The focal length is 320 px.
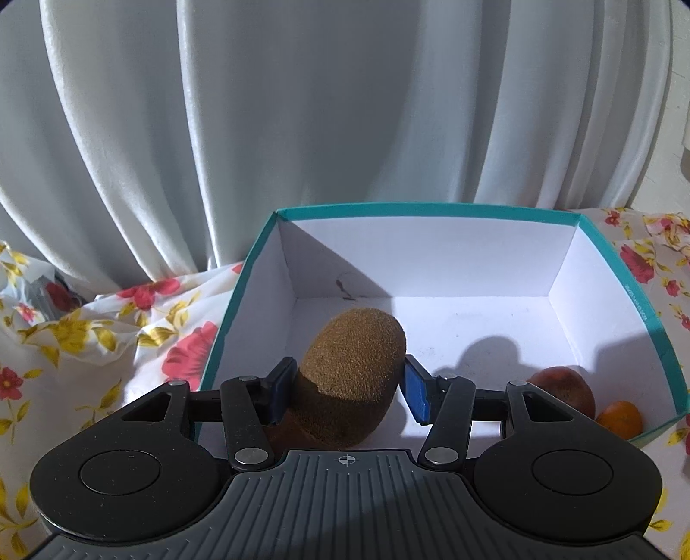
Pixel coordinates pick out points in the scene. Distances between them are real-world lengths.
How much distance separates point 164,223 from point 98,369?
0.570 ft

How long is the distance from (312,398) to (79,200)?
0.382m

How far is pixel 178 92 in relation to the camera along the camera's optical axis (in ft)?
0.756

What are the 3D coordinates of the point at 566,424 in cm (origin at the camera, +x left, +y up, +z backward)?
(-5.9, -3.7, -6.5)

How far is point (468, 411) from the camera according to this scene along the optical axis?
77 millimetres

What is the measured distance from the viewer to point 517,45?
9.80 inches

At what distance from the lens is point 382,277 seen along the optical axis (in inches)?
12.08

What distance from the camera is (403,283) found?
12.18 inches

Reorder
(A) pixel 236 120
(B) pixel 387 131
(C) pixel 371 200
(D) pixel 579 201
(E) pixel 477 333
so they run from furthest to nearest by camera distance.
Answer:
(D) pixel 579 201 > (C) pixel 371 200 > (B) pixel 387 131 > (E) pixel 477 333 > (A) pixel 236 120

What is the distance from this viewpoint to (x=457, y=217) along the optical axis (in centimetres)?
25.3

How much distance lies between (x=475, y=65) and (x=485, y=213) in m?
0.178

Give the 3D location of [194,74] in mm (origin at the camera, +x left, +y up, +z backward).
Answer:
(123, 172, -201)

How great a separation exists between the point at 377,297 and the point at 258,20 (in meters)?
0.288

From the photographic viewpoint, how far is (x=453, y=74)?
27.6 cm

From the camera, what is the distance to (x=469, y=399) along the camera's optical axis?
8.3 cm

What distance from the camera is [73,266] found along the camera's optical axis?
29.7cm

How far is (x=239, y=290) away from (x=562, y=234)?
0.280 metres

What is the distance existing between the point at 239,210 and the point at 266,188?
0.036 metres

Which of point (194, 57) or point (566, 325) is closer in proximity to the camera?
point (194, 57)

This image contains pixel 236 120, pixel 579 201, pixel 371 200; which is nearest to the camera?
pixel 236 120

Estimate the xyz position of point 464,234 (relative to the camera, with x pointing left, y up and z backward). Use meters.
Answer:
(-0.102, 0.043, -0.264)

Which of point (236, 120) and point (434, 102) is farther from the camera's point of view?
point (434, 102)

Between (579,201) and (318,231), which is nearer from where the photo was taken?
(318,231)
